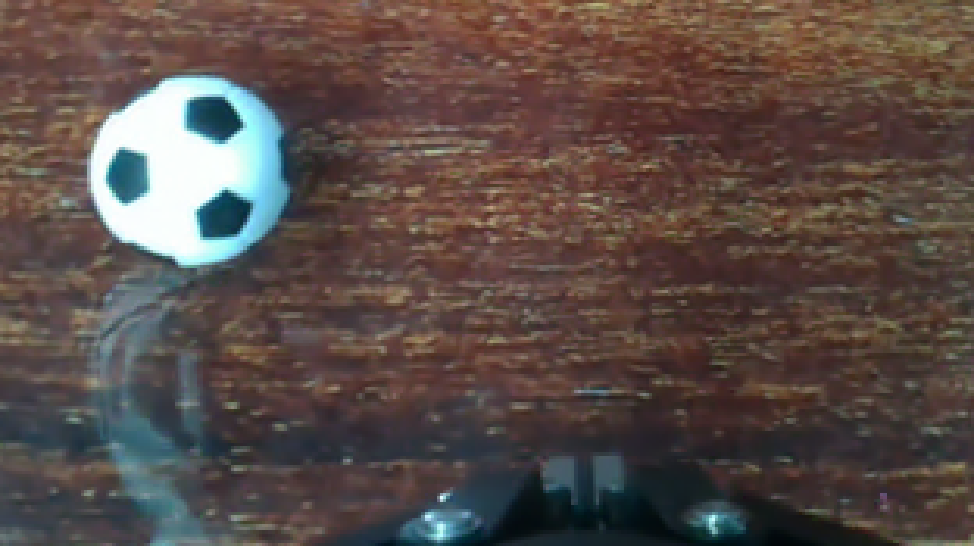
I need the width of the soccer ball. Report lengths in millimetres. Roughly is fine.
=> 34 mm.
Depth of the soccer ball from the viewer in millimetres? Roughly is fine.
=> 249 mm.
